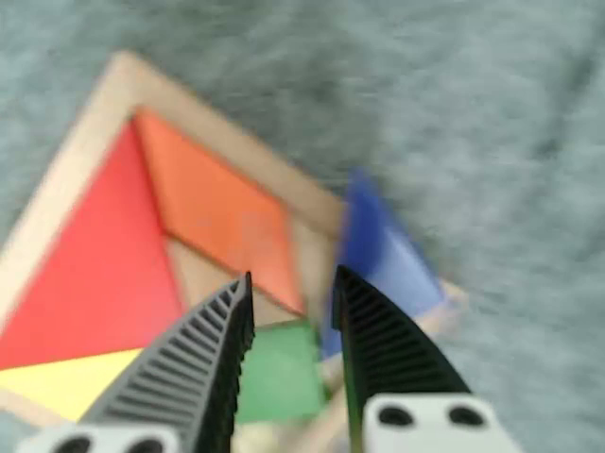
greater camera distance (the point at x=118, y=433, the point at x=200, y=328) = the point at x=200, y=328
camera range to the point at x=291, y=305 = 13 centimeters
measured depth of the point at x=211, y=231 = 12 centimeters
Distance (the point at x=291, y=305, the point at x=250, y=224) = 3 centimeters
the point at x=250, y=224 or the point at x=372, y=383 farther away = the point at x=250, y=224
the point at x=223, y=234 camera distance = 12 centimeters
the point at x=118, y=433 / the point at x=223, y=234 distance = 6 centimeters
